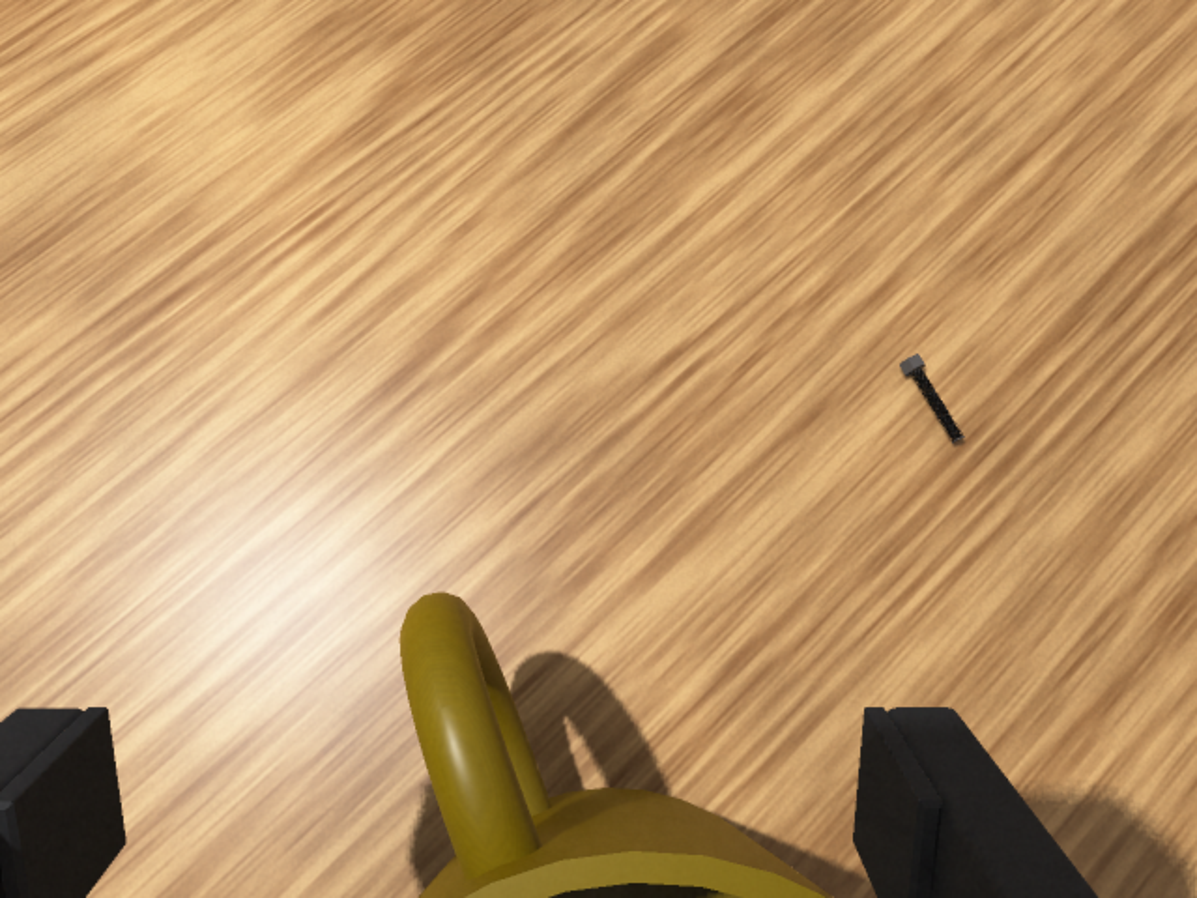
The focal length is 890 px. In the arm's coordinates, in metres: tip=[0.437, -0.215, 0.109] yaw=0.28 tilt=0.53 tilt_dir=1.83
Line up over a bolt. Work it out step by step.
Bolt: pixel (932, 395)
Spot straight below the gripper: (498, 768)
Offset right in the picture: about 0.087 m
Offset up in the picture: about 0.073 m
Picture right, in the arm's axes = (cos(yaw), sin(yaw)) = (cos(0.28), sin(0.28)) = (0.961, 0.276)
Picture up, in the arm's axes = (-sin(yaw), cos(yaw)) = (-0.276, 0.961)
Move = offset right * picture right + offset up * picture up = 0.087 * (0.961, 0.276) + 0.073 * (-0.276, 0.961) = (0.063, 0.094) m
New position = tip + move = (0.437, -0.215) + (0.063, 0.094) = (0.500, -0.121) m
Length of the move = sqrt(0.063^2 + 0.094^2) = 0.113 m
Lined up already (within 0.02 m)? 0.113 >= 0.02, so no
